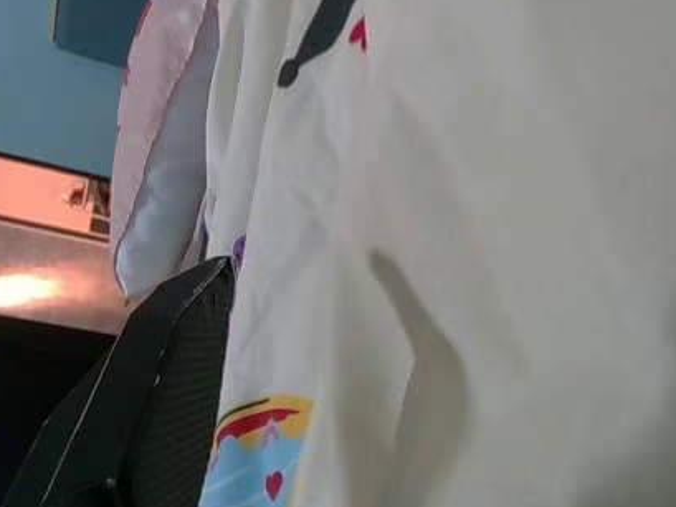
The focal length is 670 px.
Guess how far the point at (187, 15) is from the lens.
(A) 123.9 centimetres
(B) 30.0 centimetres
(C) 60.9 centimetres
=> (C)
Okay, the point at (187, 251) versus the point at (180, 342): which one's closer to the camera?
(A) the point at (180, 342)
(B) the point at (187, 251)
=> (A)
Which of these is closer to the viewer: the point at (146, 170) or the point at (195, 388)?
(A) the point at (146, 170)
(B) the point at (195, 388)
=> (B)
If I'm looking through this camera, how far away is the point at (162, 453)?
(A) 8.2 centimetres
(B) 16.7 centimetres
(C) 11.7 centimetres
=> (A)
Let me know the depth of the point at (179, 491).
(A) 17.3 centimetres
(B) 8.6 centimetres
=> (B)
